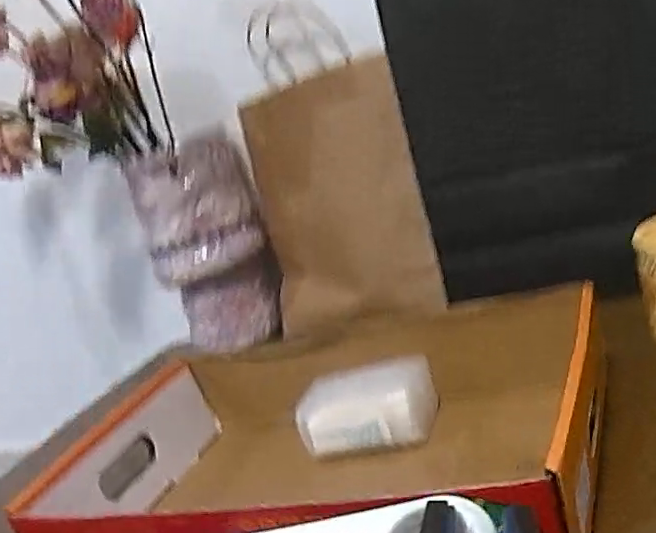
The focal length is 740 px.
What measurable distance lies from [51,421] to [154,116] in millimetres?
601

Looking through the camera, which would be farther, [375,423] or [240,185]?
[240,185]

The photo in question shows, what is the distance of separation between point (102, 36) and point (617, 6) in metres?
0.47

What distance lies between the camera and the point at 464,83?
0.62m

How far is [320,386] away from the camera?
518 mm

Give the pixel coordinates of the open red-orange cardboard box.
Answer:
(583, 414)

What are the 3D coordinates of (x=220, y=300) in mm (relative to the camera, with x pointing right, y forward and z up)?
(-119, 819, -36)

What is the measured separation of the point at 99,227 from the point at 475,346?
67.1 cm

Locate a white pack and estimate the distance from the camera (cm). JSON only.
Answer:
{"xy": [367, 406], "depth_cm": 47.5}

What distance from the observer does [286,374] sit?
56.5 centimetres

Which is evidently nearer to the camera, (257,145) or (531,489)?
(531,489)

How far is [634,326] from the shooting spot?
540 mm

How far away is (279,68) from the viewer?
0.81 meters

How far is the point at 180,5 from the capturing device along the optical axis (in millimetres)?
843

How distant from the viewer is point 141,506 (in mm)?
502

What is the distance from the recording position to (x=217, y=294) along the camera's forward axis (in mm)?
817

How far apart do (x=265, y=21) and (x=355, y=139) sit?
0.19 meters

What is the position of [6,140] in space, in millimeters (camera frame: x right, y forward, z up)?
(-350, 745, 140)

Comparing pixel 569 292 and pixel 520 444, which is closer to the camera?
pixel 520 444
